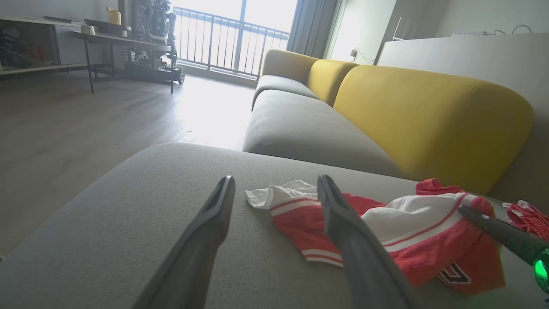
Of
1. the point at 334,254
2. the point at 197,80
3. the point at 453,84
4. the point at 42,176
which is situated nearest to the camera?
the point at 334,254

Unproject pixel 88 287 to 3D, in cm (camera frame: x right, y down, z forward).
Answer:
(-17.3, 13.1, 18.7)

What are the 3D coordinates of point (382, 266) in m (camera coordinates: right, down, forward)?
(0.032, 0.034, 0.060)

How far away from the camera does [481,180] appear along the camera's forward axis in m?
0.660

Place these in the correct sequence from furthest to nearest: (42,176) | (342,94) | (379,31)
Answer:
1. (379,31)
2. (342,94)
3. (42,176)

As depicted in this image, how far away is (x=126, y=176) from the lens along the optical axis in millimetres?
356

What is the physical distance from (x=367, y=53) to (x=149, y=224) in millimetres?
1986

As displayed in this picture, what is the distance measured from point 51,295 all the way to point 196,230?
0.757ft

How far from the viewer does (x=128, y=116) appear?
1.399 m

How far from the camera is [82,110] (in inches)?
53.47

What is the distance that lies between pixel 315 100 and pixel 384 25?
84.2 cm

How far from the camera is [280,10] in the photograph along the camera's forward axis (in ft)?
9.681

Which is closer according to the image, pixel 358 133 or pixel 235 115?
pixel 358 133

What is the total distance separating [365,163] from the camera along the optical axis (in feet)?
2.353

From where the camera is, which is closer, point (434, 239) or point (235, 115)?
point (434, 239)

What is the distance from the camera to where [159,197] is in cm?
31.0

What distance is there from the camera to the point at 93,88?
5.813 feet

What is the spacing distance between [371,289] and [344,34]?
2.775 m

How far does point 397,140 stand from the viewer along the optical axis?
80.8 cm

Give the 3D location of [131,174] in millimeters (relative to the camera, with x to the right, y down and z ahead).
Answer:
(-245, 45, 361)

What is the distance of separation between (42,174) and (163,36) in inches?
76.54

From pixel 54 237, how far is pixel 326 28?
3371 millimetres

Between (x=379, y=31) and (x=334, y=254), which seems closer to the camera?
(x=334, y=254)
